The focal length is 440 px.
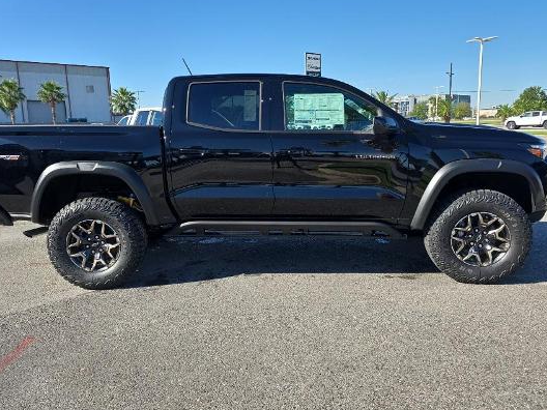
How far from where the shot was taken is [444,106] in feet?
248

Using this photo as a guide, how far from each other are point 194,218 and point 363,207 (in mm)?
1607

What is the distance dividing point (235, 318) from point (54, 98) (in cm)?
5284

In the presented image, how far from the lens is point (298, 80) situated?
4.15 meters

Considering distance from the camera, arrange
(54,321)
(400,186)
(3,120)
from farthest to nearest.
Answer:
1. (3,120)
2. (400,186)
3. (54,321)

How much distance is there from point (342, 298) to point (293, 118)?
1706 millimetres

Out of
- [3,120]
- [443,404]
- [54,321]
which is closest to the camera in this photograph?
[443,404]

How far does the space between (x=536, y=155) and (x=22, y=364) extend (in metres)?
4.52

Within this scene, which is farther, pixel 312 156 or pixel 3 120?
pixel 3 120

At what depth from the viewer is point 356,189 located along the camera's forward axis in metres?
4.06

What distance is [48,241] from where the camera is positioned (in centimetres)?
397

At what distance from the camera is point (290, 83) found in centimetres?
415

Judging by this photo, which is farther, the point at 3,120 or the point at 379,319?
the point at 3,120

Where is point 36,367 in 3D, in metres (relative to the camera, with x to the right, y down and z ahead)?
(-1.54, 1.05, 2.78)

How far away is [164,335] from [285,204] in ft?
5.29

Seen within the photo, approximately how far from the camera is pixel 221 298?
386 centimetres

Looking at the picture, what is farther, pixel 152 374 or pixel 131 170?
pixel 131 170

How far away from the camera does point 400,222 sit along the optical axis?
13.7 feet

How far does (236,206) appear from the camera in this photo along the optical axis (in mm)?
4108

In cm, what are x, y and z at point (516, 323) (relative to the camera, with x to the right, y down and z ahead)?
(184, 90, 336)

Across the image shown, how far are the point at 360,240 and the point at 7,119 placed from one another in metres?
55.1

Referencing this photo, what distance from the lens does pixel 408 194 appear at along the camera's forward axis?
160 inches

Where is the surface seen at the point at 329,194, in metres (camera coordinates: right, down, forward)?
(0.52, -0.10, 4.05)
